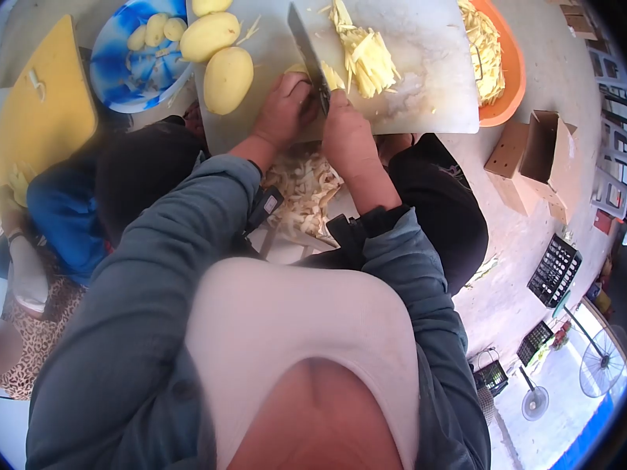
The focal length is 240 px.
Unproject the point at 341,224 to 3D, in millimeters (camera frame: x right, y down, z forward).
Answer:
(37, -14, 320)

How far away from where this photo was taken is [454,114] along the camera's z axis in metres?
0.382

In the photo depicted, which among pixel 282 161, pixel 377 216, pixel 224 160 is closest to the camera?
pixel 224 160

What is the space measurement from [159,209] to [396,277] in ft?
0.875

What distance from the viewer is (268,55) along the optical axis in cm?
30.8

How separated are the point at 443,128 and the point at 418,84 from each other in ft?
0.326

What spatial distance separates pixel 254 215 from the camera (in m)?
0.307

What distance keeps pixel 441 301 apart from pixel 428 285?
0.028m

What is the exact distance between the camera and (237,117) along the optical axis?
354mm

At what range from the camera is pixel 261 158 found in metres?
0.312

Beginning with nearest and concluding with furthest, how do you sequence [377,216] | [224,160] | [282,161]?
[224,160]
[377,216]
[282,161]

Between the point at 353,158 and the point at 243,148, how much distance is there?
151mm

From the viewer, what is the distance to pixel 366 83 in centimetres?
34.0

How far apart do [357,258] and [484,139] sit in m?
0.813

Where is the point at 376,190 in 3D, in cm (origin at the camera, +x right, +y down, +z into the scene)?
(7.5, -5.1, 27.3)

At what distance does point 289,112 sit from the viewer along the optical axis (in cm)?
30.7

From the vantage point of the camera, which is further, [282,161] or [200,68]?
[282,161]

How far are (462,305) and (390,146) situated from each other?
100.8 cm

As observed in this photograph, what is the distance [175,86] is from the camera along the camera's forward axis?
41.9 cm

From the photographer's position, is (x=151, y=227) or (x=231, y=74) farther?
(x=231, y=74)

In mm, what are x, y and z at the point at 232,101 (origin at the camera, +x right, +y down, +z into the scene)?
(-117, -198, 303)

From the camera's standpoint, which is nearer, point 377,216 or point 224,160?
point 224,160

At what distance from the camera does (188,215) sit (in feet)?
0.656
